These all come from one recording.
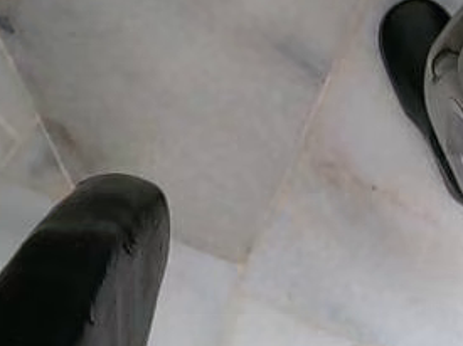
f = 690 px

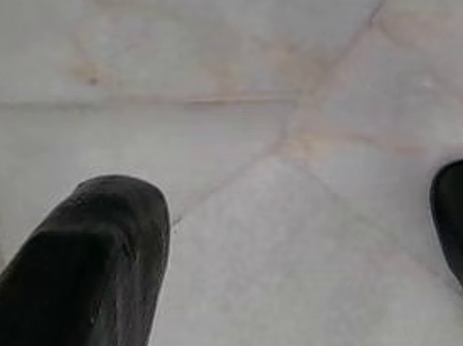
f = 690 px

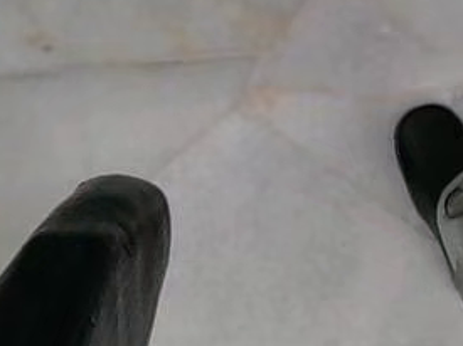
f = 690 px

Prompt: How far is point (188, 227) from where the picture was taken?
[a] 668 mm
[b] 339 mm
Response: [a]

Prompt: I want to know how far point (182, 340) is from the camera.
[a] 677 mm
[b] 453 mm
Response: [a]

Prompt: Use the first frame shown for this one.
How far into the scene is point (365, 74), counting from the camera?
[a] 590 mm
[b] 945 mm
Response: [a]

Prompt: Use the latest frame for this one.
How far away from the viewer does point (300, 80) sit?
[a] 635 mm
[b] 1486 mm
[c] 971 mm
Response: [a]

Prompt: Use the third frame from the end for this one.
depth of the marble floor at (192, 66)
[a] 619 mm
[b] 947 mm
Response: [a]

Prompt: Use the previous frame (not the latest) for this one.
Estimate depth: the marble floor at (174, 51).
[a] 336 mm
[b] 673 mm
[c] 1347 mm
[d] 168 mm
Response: [b]

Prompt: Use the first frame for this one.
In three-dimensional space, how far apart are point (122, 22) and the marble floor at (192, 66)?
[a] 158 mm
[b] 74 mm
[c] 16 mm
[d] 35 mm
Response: [b]

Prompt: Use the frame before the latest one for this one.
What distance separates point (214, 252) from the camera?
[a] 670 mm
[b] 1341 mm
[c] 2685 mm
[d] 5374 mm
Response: [a]

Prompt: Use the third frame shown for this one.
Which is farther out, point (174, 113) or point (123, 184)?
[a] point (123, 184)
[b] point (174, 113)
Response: [b]

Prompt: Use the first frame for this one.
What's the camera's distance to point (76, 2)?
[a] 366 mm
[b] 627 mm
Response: [b]

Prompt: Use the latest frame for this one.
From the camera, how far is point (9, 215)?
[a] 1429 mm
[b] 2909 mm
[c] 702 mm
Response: [c]

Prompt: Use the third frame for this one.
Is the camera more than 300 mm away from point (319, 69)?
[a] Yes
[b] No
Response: [a]

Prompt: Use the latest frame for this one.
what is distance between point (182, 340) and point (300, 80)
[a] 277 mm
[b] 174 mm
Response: [a]

